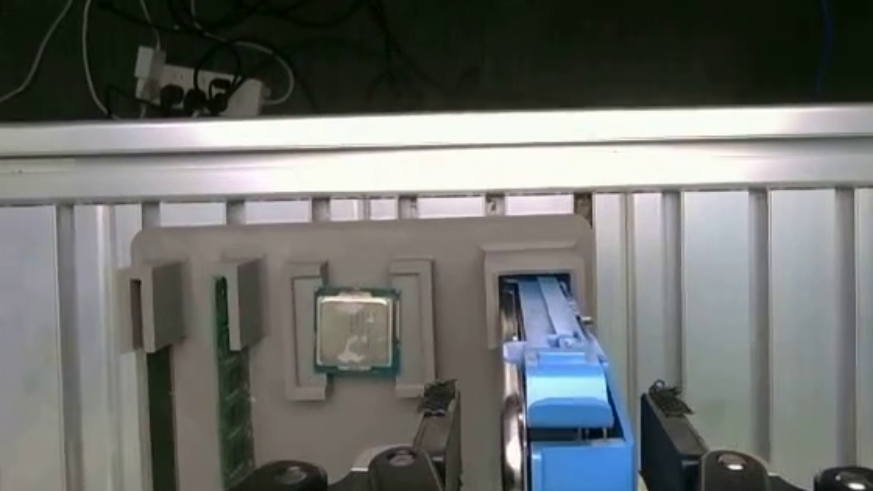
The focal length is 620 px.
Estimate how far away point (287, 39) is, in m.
1.10
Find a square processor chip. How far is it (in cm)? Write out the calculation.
Position in the image: (354, 318)
Opposite edges: (356, 289), (356, 371)
Size in the image = 371 - 289 = 82 px
Physical size ≈ 3.5 cm
Depth = focal length × physical size / size in the image = 620 × 3.5 / 82 = 26.5 cm
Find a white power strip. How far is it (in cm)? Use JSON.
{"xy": [153, 74], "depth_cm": 109.0}
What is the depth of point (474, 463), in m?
0.27
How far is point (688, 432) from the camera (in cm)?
12.1
